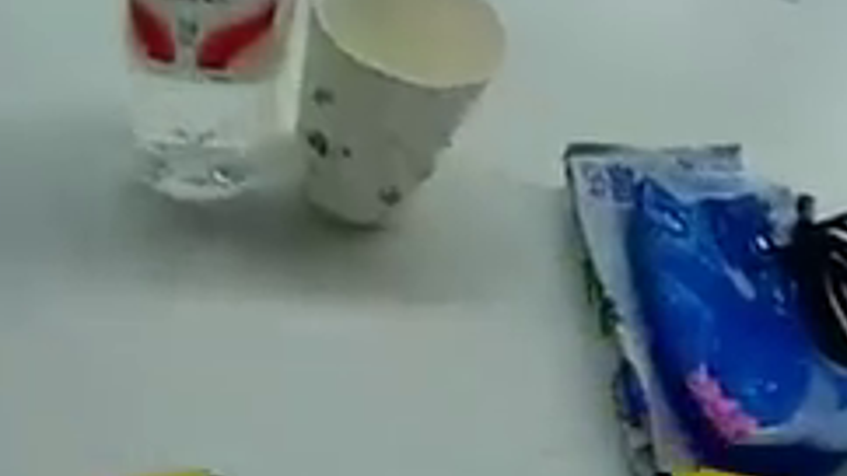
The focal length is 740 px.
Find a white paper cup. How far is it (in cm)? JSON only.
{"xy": [407, 43], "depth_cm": 26.0}
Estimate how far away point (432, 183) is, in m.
0.302
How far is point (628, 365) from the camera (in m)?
0.245
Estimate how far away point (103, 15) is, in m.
0.314
